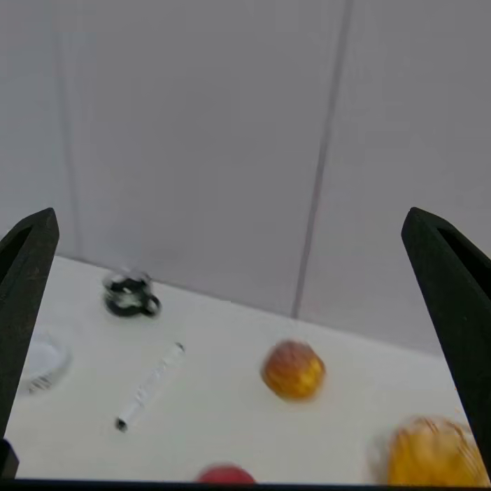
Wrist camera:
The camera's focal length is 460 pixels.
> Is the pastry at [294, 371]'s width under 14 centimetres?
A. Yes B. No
A
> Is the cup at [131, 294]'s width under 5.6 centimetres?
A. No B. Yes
A
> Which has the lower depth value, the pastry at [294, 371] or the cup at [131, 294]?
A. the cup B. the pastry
B
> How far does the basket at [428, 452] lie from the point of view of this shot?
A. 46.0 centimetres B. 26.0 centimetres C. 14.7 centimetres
A
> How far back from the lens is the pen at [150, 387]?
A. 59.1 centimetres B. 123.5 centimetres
A
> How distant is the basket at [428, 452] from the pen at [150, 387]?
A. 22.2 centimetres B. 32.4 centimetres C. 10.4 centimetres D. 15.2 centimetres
B
